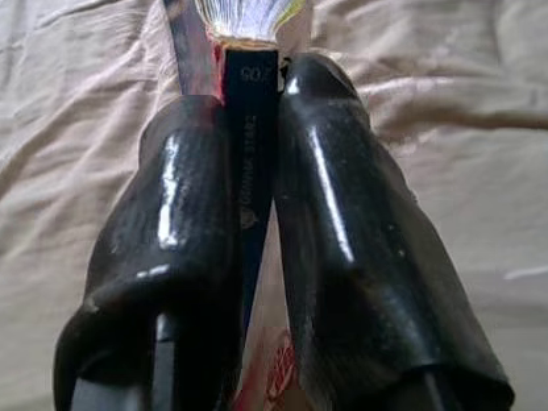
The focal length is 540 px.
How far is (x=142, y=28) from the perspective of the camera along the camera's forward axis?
1.595 ft

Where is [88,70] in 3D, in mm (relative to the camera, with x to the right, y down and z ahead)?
(-173, -125, 476)

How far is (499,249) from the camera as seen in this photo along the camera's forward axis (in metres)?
0.302

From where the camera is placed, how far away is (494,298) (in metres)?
0.287

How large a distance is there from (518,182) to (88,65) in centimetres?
37.5

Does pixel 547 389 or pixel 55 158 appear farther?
pixel 55 158

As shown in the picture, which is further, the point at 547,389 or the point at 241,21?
the point at 547,389

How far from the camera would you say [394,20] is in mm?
409

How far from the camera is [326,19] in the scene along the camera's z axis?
429 mm

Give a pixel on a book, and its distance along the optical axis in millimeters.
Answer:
(245,61), 85 millimeters

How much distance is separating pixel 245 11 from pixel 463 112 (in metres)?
0.290

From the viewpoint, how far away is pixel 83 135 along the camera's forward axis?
43.5 centimetres

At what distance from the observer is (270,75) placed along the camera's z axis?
8.5 cm

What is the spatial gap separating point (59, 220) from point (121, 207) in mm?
352

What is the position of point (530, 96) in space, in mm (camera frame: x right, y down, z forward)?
(165, -71, 348)

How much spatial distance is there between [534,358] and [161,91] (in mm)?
326

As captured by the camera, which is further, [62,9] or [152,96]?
[62,9]

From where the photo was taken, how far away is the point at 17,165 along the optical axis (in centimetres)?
43.8
